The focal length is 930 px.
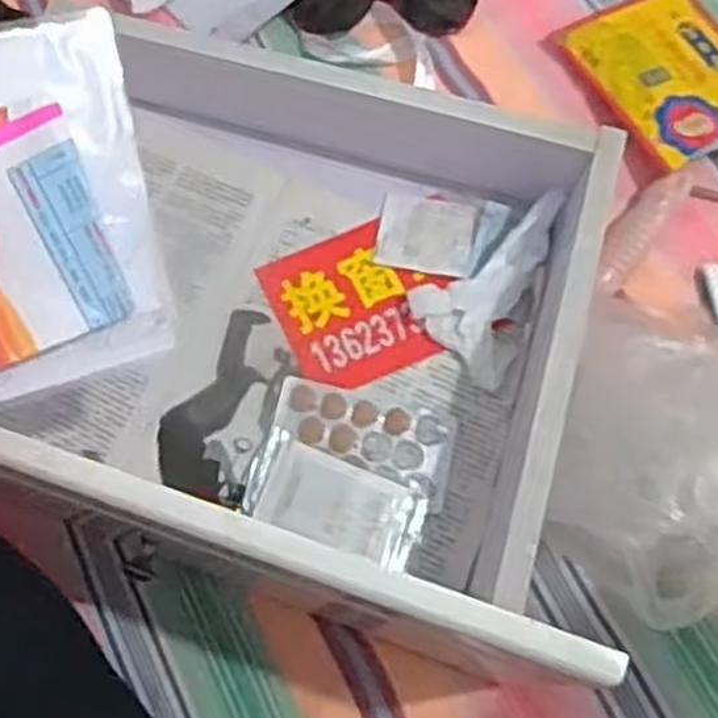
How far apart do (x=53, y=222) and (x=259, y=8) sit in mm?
317

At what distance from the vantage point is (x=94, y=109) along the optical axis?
42.7 centimetres

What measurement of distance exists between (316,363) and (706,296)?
0.831 ft

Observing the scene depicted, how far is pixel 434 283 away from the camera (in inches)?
24.58

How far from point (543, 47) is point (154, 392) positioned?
378 millimetres

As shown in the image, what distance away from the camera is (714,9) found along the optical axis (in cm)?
71.4

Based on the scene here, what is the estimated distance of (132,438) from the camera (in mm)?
575

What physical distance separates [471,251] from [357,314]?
0.086 m

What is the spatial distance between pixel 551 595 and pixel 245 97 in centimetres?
37.4

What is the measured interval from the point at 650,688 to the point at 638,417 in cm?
15.2

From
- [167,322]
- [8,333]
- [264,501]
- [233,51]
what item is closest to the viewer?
[8,333]

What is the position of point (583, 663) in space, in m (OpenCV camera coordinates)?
(0.088, 0.123, 0.423)

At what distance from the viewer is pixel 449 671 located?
1.896 ft

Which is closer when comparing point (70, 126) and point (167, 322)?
point (70, 126)

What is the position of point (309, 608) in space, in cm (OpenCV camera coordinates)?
(-3.3, 14.7, 57.8)

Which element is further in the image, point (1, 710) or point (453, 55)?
point (453, 55)

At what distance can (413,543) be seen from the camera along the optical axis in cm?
56.6

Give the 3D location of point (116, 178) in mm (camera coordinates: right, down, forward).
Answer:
(-119, -89, 437)

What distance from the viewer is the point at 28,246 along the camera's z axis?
1.367 ft

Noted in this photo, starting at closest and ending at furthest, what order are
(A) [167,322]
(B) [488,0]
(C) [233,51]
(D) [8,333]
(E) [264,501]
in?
(D) [8,333], (A) [167,322], (E) [264,501], (C) [233,51], (B) [488,0]

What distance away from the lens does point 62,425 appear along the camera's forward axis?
56.9 centimetres

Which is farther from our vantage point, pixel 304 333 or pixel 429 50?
pixel 429 50

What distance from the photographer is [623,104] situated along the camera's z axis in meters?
0.665
